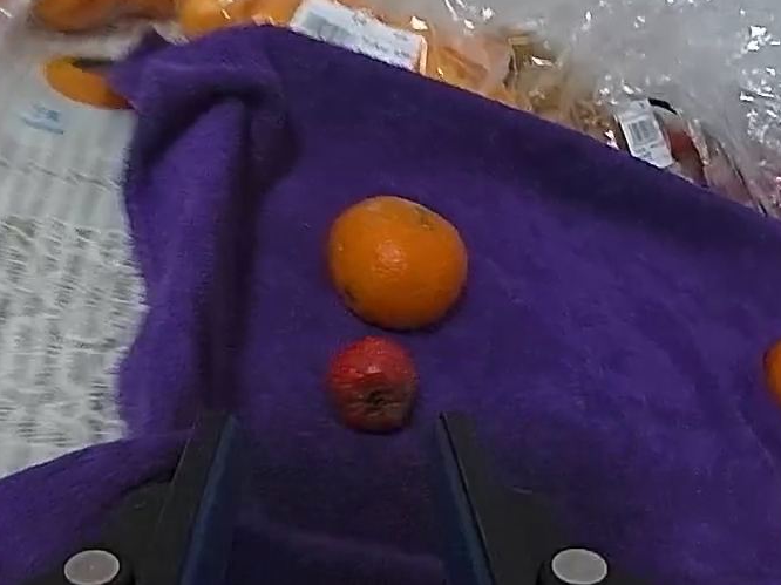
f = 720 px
the small red fruit at 372,385 physical width:
2.3 centimetres
nearest to cam (the purple towel at 581,185|the small red fruit at 372,385):
The small red fruit
the larger orange at 399,262 depth:
20.1 centimetres
the small red fruit at 372,385 to the larger orange at 399,262 dist:
4.1 centimetres
